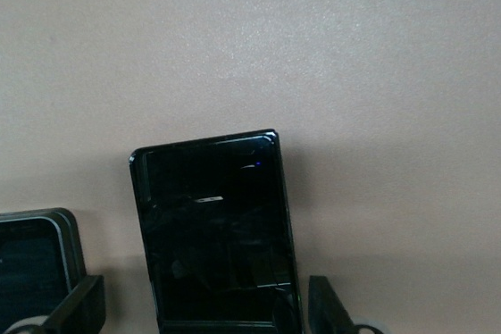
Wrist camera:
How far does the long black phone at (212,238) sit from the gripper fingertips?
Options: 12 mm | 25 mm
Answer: 25 mm
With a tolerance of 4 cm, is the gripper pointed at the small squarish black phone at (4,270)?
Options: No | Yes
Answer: No
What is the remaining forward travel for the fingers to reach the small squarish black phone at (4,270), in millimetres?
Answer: 6 mm
